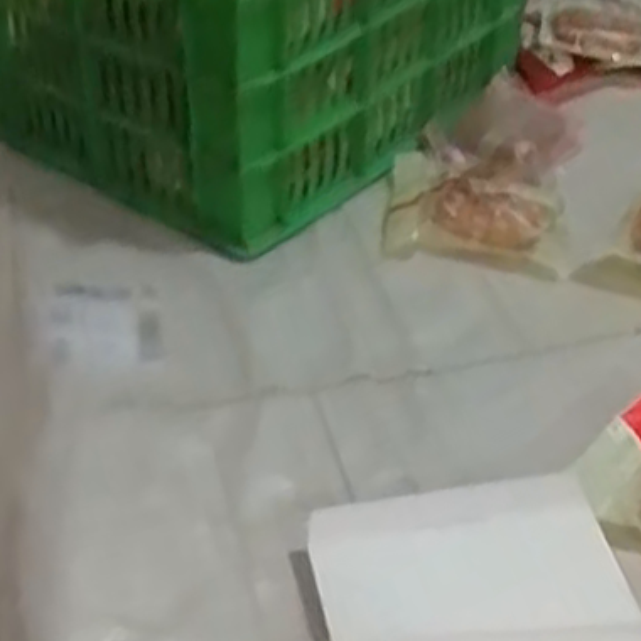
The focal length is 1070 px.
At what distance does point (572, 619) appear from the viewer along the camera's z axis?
43.6 centimetres

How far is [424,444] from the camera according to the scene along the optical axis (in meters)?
0.535

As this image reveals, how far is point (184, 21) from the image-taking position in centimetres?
56.6

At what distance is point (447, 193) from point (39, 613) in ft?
1.132

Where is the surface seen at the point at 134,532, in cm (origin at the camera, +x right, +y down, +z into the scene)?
(-8.3, 9.4, 46.9)

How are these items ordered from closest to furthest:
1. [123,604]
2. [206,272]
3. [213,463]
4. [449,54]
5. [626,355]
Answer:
[123,604] → [213,463] → [626,355] → [206,272] → [449,54]

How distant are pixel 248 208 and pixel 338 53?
108mm

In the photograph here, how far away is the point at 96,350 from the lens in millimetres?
567

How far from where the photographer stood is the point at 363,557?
0.452 meters

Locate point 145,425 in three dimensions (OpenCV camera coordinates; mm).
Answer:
(-86, 52, 520)

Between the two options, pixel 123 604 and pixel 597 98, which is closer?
pixel 123 604

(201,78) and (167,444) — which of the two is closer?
(167,444)

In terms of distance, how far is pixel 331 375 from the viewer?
565 mm

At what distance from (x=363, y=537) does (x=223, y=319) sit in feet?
0.568

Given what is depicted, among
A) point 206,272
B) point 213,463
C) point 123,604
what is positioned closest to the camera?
point 123,604

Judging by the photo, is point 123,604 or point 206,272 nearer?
point 123,604

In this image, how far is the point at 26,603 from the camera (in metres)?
0.449

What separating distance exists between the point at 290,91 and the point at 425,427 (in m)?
0.209

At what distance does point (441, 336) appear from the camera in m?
0.600

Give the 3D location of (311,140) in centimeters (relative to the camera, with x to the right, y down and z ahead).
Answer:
(-0.6, -11.1, 65.9)

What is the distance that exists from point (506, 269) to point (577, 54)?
9.24 inches

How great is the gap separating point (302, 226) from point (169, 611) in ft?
0.969

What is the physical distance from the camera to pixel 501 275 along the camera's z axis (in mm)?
640
